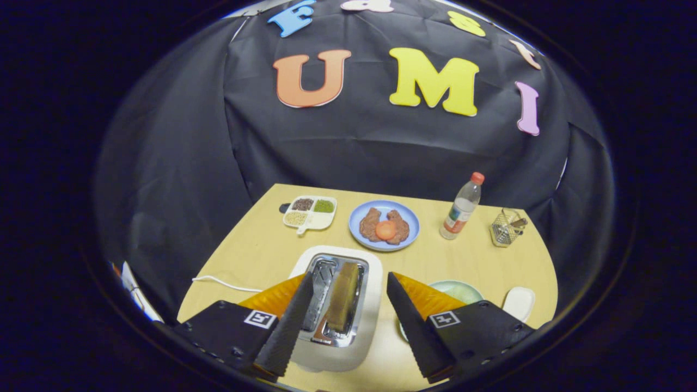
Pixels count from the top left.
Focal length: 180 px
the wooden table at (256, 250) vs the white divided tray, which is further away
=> The white divided tray
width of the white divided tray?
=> About 0.158 m
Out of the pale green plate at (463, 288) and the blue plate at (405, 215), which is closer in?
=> The pale green plate
